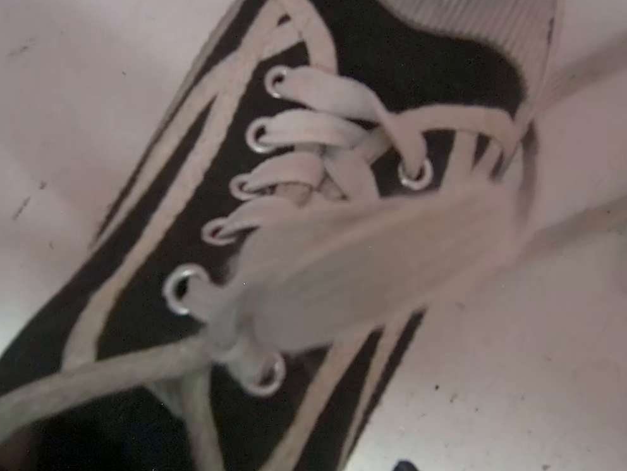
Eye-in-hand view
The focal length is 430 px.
the spot at pixel 302,21 range from camera: 115 millimeters
the spot at pixel 257,125 range from camera: 107 millimeters
the spot at pixel 559,340 range from camera: 154 millimeters
the spot at pixel 432,425 range from camera: 152 millimeters
the spot at pixel 203,228 range from camera: 97 millimeters
the spot at pixel 165,7 range from camera: 151 millimeters
estimated 3D distance, the spot at pixel 225,208 to the spot at pixel 257,125: 22 millimeters
lens-to-spot at pixel 225,208 distance: 100 millimeters
